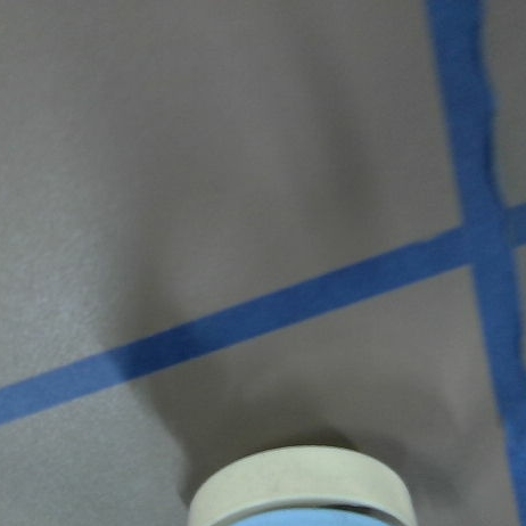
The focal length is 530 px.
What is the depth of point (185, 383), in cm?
15.3
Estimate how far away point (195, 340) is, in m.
0.146
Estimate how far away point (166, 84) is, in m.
0.115
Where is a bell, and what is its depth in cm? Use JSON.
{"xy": [300, 502], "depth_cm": 12.6}
